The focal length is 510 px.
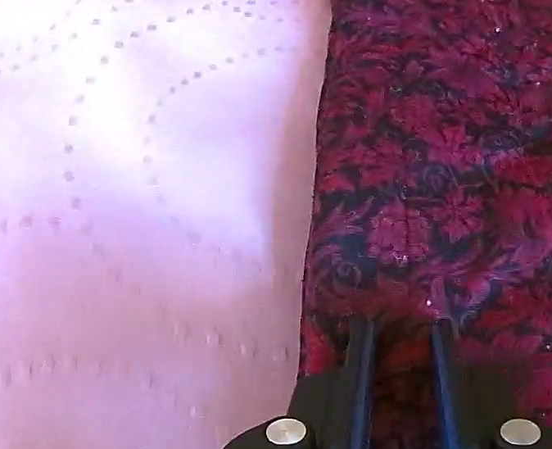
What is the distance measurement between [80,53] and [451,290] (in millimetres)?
162

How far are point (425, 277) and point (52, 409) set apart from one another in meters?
0.104

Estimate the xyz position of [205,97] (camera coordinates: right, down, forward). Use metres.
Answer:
(-0.026, -0.044, 0.175)

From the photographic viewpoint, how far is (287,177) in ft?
0.519

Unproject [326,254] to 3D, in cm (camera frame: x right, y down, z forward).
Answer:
(1.3, 0.8, 13.3)

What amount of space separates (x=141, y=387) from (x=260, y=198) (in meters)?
0.066

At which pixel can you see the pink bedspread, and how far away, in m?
(34,199), 0.146 m

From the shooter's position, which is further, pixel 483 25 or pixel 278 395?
pixel 483 25

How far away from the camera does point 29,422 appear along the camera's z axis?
11.2 cm

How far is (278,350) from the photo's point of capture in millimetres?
127

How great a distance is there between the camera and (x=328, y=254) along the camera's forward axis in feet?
0.436

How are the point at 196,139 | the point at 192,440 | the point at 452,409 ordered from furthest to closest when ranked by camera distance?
the point at 196,139 → the point at 192,440 → the point at 452,409

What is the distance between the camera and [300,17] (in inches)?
8.26

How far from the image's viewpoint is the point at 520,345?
11.9cm

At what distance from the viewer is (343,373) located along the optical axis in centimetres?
9.1

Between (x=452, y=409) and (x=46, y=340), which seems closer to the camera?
(x=452, y=409)

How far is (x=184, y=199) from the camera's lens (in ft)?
0.494

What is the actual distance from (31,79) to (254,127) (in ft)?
0.302
